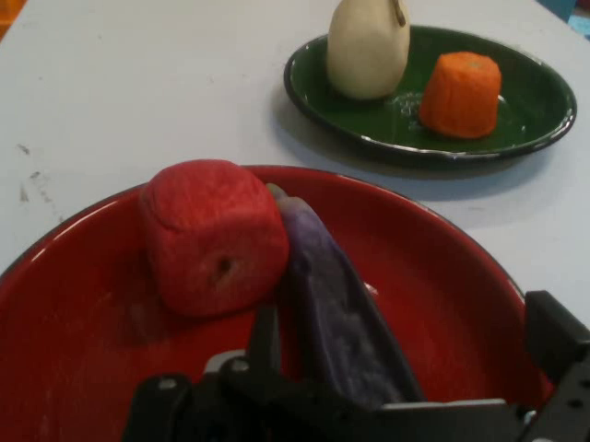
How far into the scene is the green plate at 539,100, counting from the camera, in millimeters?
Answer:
446 mm
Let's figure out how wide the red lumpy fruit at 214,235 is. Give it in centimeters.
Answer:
6.4 cm
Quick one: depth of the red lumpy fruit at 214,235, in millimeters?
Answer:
251 mm
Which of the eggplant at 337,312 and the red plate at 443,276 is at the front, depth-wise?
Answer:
the eggplant
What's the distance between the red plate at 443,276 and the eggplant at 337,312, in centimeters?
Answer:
7.4 cm
